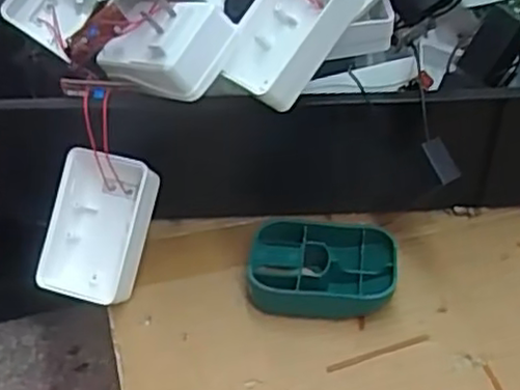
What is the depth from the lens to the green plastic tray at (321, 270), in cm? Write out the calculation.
Edge pixels: (246, 265), (397, 276)
Physical size across the line of sight ≈ 9.9 cm
Size in the image = √((397 − 246)² + (276 − 265)²) = 151 px
Focal length ≈ 710 px
Distance = focal length × physical size / size in the image = 710 × 9.9 / 151 = 46.5 cm
